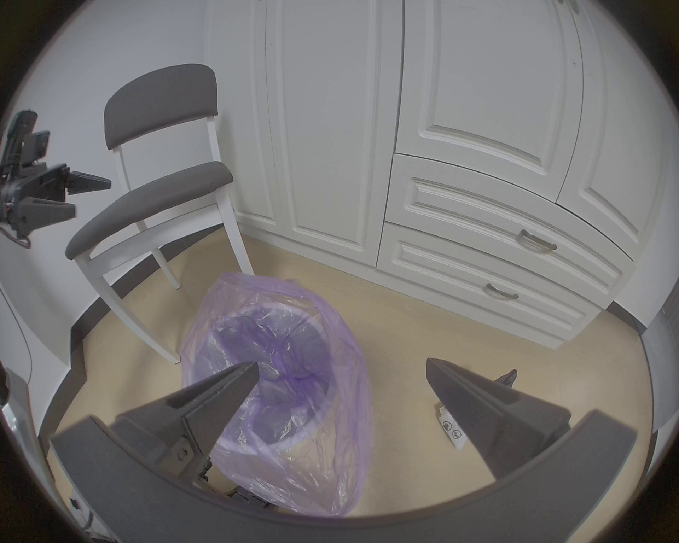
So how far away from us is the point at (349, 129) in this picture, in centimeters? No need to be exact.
The camera is 39 cm from the point at (349, 129).
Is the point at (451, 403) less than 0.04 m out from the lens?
no
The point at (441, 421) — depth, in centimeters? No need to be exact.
32 cm.
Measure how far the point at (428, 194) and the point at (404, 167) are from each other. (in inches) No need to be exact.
About 3 in, straight-line.
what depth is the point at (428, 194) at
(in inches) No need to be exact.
Maybe 15 in.
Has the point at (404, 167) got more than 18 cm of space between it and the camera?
yes
